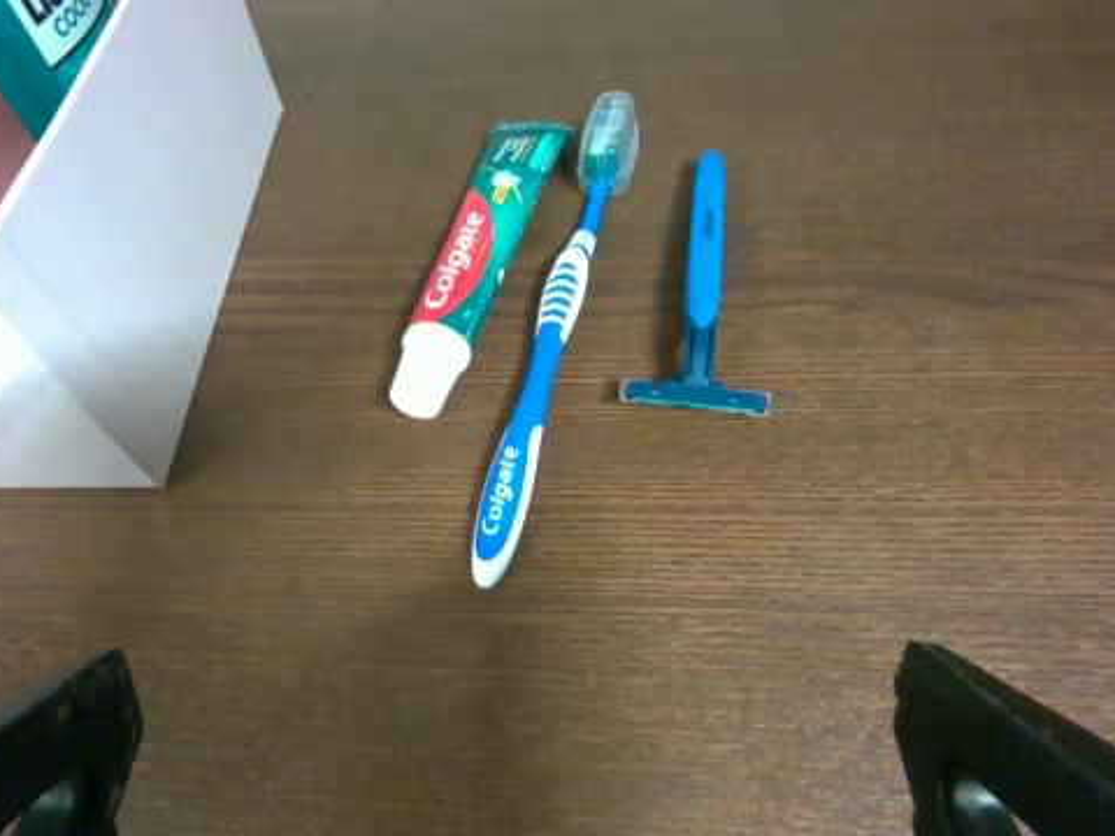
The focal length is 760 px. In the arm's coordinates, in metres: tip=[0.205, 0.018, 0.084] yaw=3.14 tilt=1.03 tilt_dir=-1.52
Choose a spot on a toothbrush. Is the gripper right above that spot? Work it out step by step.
Toothbrush: at (609, 135)
Spot straight below the gripper: (535, 798)
Error right in the image ~ 0.033 m
Error up in the image ~ 0.212 m
Image right, in the arm's axes = (cos(yaw), sin(yaw)) = (cos(3.14), sin(3.14)) = (-1.000, 0.002)
Image up, in the arm's axes = (-sin(yaw), cos(yaw)) = (-0.002, -1.000)
Move = error right * image right + error up * image up = 0.033 * (-1.000, 0.002) + 0.212 * (-0.002, -1.000) = (-0.033, -0.212) m
New position = tip + move = (0.205, 0.018) + (-0.033, -0.212) = (0.172, -0.194) m
Distance to move = sqrt((-0.033)**2 + (-0.212)**2) = 0.215 m
Lined up (within 0.02 m)? 0.215 >= 0.02, so no
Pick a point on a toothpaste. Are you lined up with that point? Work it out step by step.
Toothpaste: at (528, 142)
Spot straight below the gripper: (535, 798)
Error right in the image ~ 0.004 m
Error up in the image ~ 0.225 m
Image right, in the arm's axes = (cos(yaw), sin(yaw)) = (cos(3.14), sin(3.14)) = (-1.000, 0.002)
Image up, in the arm's axes = (-sin(yaw), cos(yaw)) = (-0.002, -1.000)
Move = error right * image right + error up * image up = 0.004 * (-1.000, 0.002) + 0.225 * (-0.002, -1.000) = (-0.004, -0.225) m
New position = tip + move = (0.205, 0.018) + (-0.004, -0.225) = (0.201, -0.207) m
Distance to move = sqrt((-0.004)**2 + (-0.225)**2) = 0.225 m
Lined up (within 0.02 m)? 0.225 >= 0.02, so no
